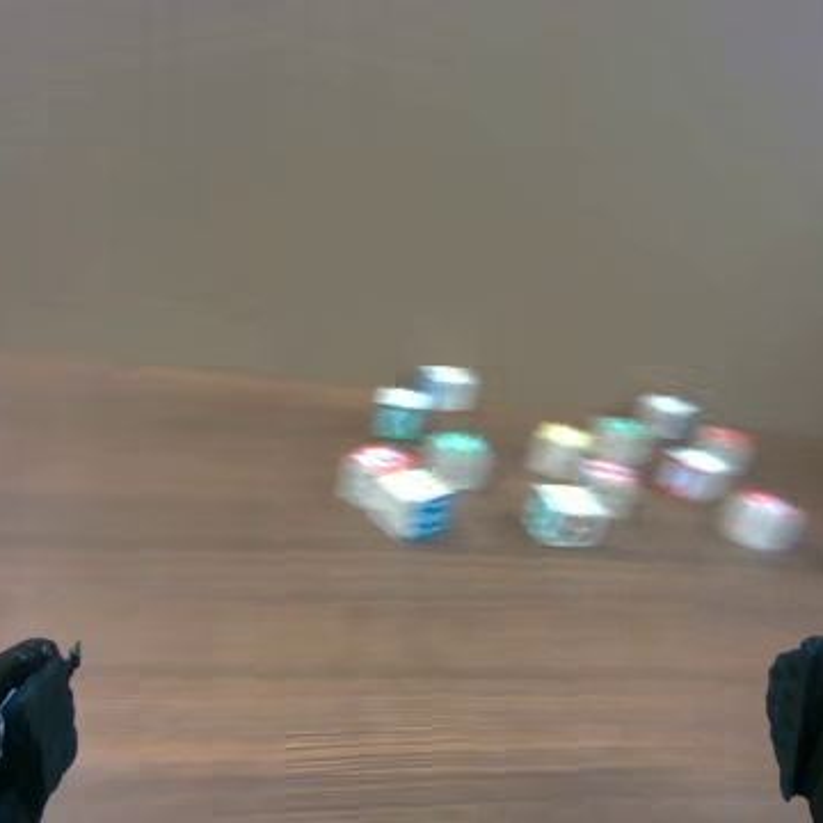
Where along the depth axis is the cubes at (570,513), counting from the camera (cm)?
47.4 cm
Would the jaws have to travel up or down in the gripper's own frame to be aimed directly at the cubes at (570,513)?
down
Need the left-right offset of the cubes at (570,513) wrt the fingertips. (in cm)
8.7 cm right
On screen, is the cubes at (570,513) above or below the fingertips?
above
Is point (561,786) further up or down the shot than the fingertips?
down
